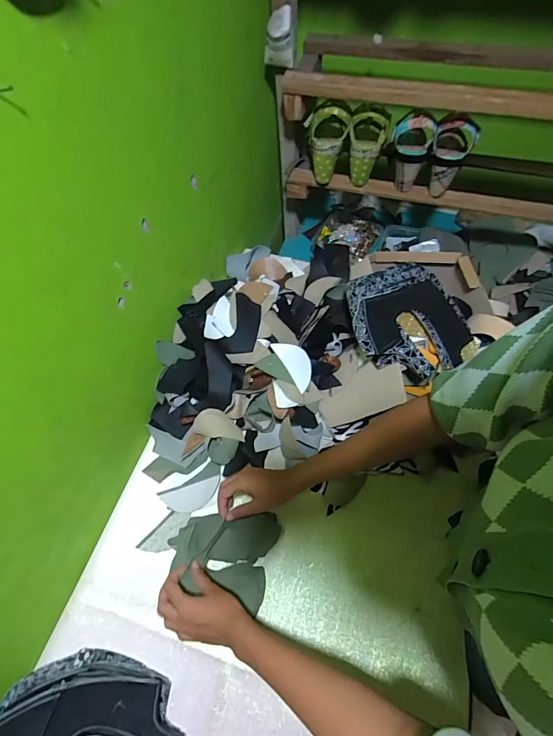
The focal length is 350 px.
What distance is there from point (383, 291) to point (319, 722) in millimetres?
576

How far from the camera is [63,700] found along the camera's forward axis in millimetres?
446

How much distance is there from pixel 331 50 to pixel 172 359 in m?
0.76

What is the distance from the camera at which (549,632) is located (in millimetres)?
218

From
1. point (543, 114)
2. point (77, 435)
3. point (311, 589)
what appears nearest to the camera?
point (77, 435)

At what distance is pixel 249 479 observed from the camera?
0.53 meters

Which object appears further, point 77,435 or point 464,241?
point 464,241

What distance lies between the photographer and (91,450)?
53.6 centimetres

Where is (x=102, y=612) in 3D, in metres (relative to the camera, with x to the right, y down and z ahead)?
(-0.273, 0.384, 0.556)

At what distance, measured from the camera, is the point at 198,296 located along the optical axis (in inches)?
27.08

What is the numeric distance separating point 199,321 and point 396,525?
1.652ft

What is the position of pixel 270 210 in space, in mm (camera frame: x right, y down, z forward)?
(-18, -466, 1051)

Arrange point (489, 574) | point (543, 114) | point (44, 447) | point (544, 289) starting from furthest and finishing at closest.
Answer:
point (544, 289) > point (543, 114) > point (44, 447) > point (489, 574)

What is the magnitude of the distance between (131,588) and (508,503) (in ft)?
1.86

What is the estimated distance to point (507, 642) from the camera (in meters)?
0.23

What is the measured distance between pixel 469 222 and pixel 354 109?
56.2 centimetres

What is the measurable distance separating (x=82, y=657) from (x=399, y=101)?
108.6cm

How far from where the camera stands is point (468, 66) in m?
0.73

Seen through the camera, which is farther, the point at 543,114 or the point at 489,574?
the point at 543,114

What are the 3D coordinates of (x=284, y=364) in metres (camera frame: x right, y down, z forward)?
(0.015, -0.007, 0.656)

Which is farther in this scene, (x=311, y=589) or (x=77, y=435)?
(x=311, y=589)

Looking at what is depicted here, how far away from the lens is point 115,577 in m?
0.58

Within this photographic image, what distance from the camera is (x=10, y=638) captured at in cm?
46.3
